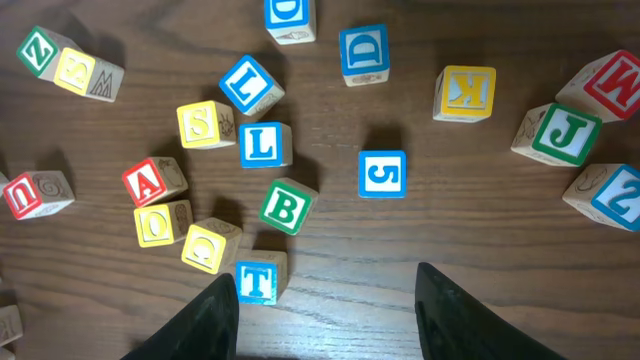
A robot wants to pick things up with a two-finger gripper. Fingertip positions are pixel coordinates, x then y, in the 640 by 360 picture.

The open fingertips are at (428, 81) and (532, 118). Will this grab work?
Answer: No

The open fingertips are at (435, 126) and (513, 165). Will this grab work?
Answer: No

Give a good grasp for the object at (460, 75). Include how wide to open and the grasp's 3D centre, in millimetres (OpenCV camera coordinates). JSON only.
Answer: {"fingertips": [[417, 97], [498, 99]], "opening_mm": 52, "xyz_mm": [96, -54, 220]}

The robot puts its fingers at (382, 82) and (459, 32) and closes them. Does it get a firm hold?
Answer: No

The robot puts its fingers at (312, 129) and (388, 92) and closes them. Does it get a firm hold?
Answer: No

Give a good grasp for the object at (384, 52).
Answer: [[328, 65], [402, 58]]

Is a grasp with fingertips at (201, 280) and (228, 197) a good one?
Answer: Yes

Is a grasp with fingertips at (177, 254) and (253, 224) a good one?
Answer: No

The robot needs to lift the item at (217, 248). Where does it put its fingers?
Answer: [[207, 275], [230, 207]]

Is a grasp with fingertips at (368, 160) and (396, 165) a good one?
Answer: No

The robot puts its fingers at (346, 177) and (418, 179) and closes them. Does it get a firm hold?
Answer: Yes

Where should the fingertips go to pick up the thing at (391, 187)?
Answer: [[346, 172], [418, 172]]

